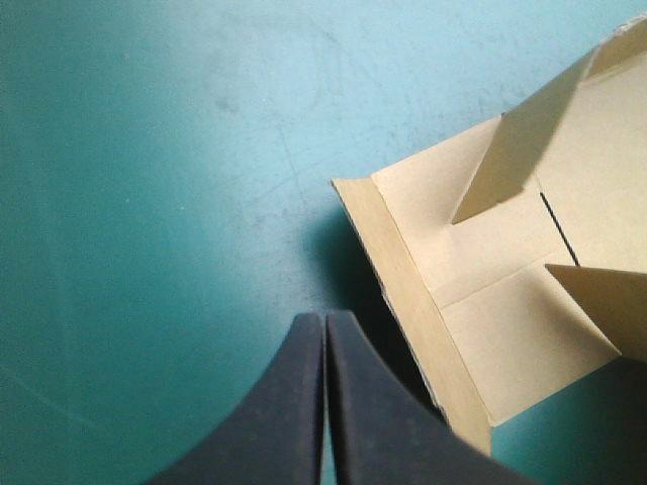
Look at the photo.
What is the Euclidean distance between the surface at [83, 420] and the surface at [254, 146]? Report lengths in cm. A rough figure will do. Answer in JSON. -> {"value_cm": 19}
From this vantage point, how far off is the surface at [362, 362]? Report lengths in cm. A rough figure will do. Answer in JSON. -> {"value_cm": 9}
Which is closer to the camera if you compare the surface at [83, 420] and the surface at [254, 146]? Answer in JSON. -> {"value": "surface at [83, 420]"}
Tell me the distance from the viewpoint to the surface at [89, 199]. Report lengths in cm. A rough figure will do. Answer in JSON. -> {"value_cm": 31}
